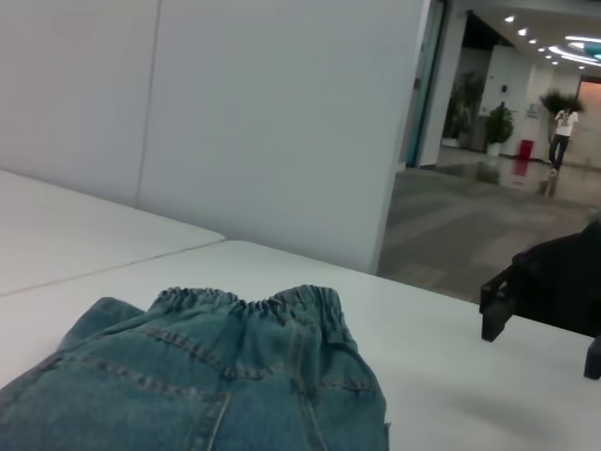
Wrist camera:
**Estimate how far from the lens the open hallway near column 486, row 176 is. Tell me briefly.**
Maybe 570.0 cm.

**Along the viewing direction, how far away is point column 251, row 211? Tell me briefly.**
It's roughly 101.4 cm from the lens.

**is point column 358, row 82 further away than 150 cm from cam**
No.

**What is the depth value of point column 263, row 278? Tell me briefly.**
81.8 cm or so.

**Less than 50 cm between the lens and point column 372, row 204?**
No.

